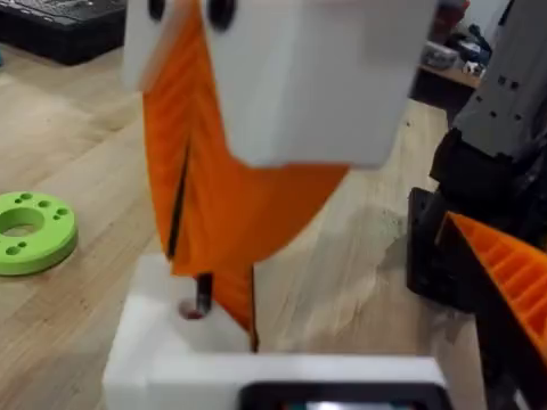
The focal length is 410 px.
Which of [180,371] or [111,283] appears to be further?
[111,283]

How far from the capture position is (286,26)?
74 millimetres

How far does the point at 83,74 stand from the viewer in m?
0.623

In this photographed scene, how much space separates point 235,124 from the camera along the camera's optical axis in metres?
0.089

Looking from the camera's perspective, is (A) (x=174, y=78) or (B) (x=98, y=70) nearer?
(A) (x=174, y=78)

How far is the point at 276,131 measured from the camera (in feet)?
0.271

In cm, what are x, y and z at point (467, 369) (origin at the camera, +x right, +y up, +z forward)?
(16.5, -14.1, 36.4)

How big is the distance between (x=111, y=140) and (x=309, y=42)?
475 millimetres

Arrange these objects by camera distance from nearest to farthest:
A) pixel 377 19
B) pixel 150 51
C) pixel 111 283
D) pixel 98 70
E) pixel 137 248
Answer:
pixel 377 19 → pixel 150 51 → pixel 111 283 → pixel 137 248 → pixel 98 70

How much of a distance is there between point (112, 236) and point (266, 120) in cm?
33.3

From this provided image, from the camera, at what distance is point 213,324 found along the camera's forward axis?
0.126 metres

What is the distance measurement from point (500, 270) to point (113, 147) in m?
0.464

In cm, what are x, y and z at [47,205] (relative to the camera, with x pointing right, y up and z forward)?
(-20.4, -0.1, 36.2)

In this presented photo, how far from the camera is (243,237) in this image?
11.2 centimetres

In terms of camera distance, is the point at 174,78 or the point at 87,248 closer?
the point at 174,78

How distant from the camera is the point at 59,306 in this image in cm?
30.5

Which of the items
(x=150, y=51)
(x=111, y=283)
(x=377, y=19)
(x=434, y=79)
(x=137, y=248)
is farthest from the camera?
(x=434, y=79)

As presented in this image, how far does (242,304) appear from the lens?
5.18 inches

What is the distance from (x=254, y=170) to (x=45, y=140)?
1.497ft

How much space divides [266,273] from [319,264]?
0.061m

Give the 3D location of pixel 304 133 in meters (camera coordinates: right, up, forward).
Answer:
(0.006, 0.014, 0.085)

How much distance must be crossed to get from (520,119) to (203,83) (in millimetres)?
334

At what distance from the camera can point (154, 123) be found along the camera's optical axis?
147 millimetres
